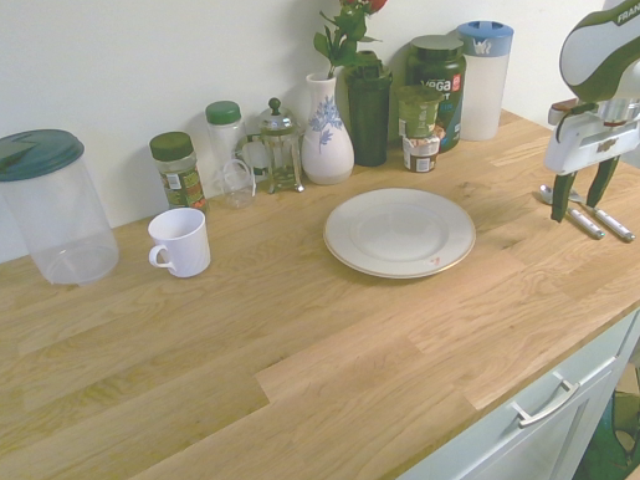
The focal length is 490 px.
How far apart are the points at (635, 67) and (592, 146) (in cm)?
19.3
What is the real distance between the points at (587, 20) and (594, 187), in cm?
33.3
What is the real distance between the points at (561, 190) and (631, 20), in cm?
30.1
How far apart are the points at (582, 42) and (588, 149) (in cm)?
20.0
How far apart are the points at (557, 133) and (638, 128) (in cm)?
17.8
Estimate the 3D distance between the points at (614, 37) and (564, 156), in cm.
19.7
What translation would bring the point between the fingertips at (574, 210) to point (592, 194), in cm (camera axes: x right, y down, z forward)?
3.3, -2.8, 1.0
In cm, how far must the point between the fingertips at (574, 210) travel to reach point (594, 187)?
5.2
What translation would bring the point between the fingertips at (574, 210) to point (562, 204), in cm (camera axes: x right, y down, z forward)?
-3.9, -0.7, -4.7
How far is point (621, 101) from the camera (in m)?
0.660
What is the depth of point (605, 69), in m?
0.529
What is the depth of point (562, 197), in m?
0.754
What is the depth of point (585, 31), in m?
0.545
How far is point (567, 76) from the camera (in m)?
0.577
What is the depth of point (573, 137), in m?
0.671
